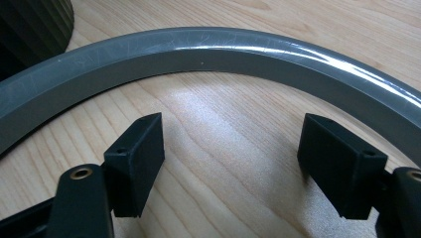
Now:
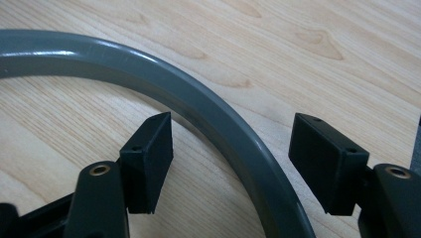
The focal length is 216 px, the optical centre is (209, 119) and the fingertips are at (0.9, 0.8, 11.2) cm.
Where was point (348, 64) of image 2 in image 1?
out of view
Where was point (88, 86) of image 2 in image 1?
[268, 83]
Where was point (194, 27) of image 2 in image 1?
[360, 37]
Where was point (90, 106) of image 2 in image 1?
[272, 101]
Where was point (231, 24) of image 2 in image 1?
[402, 36]
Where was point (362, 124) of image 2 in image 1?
out of view
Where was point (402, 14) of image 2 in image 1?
out of view
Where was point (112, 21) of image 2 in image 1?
[279, 28]
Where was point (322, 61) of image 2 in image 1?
out of view
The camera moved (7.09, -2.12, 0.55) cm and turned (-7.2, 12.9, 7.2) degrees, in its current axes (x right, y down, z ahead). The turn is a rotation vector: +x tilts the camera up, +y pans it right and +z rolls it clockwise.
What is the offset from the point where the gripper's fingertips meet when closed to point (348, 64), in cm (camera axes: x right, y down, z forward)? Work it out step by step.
Match in image 1: out of view, so can't triangulate
Depth by eye ≈ 15.5 cm
Right of the camera = (x − centre x) × depth ÷ focal length = (348 − 209) × 15.5 ÷ 216 = 10.0 cm
Down from the camera = (y − centre y) × depth ÷ focal length = (64 − 119) × 15.5 ÷ 216 = -3.9 cm
Offset = (right, down, depth) − fingertips = (10.0, -3.9, 15.5) − (0.9, 0.8, 11.2) = (9.1, -4.7, 4.3) cm
Between the fingers? no
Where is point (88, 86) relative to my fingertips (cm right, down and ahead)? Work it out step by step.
Match in image 1: (268, 83)
Lens distortion: small
Corrected for the turn = (268, 83) rotated by (7.2, -12.9, -7.2) degrees = (212, 52)
Shift in x = 212 − 88 = 124 px
Pixels from centre = 212 − 209 = 3 px
Depth = (focal length × move right − pixels from centre × move ahead) ÷ shift = (216 × 7.09 − 3 × 0.55) ÷ 124 = (1531.44 − 1.65) ÷ 124 = 1529.79 ÷ 124 = 12.3 cm
Right of the camera = (x − centre x) × depth ÷ focal length = (88 − 209) × 12.3 ÷ 216 = -6.9 cm
Down from the camera = (y − centre y) × depth ÷ focal length = (86 − 119) × 12.3 ÷ 216 = -1.9 cm
Offset = (right, down, depth) − fingertips = (-6.9, -1.9, 12.3) − (0.9, 0.8, 11.2) = (-7.8, -2.7, 1.1) cm
Between the fingers? no
